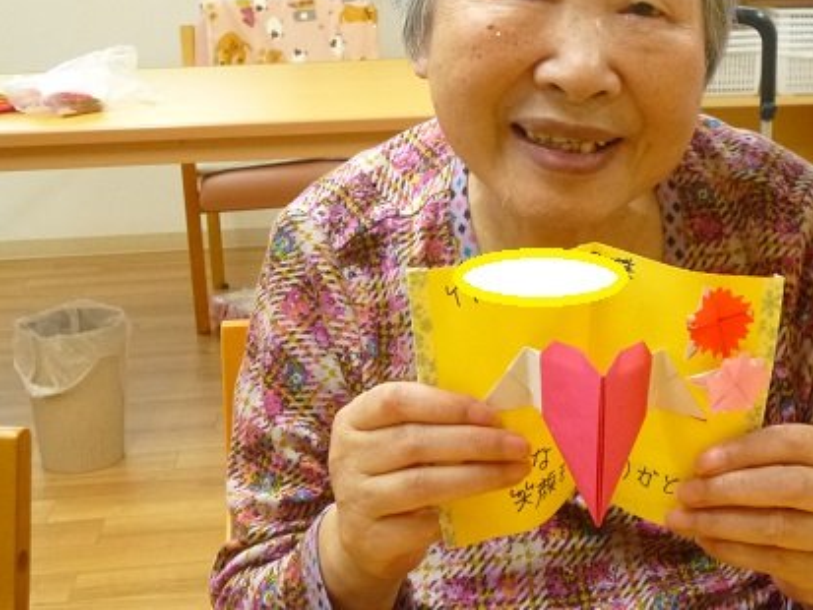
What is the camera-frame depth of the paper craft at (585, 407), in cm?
62.0
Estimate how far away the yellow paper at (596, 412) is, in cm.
62.0
